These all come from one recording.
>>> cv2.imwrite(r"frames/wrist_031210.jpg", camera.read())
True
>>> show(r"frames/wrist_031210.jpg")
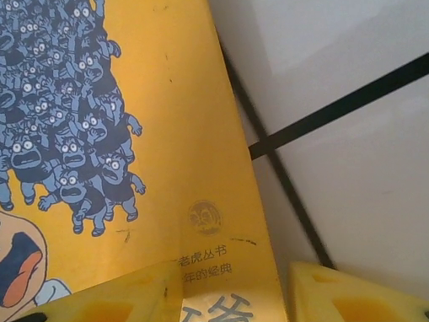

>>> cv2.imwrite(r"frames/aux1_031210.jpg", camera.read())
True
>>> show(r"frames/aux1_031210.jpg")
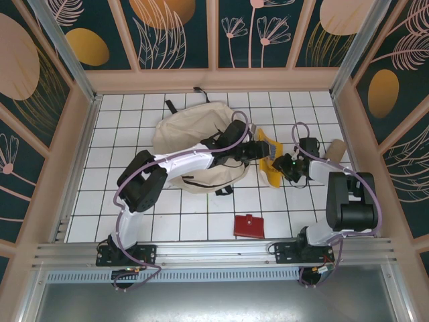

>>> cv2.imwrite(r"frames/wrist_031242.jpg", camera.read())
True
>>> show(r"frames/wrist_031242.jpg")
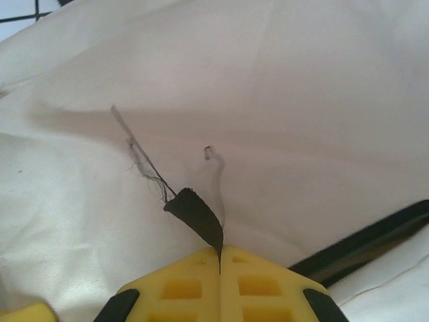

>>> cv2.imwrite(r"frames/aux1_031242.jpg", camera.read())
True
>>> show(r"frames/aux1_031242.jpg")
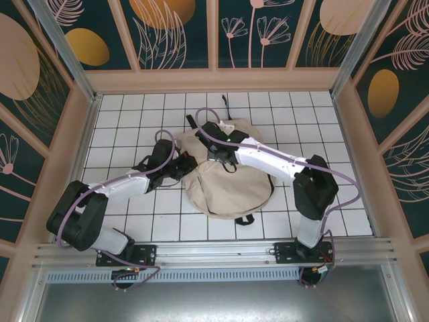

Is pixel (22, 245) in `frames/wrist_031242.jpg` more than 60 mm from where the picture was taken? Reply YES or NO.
YES.

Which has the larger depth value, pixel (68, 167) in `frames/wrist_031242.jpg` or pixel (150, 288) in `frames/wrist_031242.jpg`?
Seen from the camera, of pixel (68, 167) in `frames/wrist_031242.jpg` and pixel (150, 288) in `frames/wrist_031242.jpg` the further one is pixel (68, 167) in `frames/wrist_031242.jpg`.

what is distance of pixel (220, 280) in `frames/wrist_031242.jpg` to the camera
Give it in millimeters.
The camera depth at pixel (220, 280) in `frames/wrist_031242.jpg` is 67 mm.

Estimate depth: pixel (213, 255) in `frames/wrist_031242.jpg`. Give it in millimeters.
The depth of pixel (213, 255) in `frames/wrist_031242.jpg` is 81 mm.

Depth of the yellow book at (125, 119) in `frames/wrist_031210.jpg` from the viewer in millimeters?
The yellow book at (125, 119) in `frames/wrist_031210.jpg` appears at a camera distance of 90 mm.

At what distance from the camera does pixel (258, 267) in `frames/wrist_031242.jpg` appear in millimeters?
The z-distance from the camera to pixel (258, 267) in `frames/wrist_031242.jpg` is 74 mm.

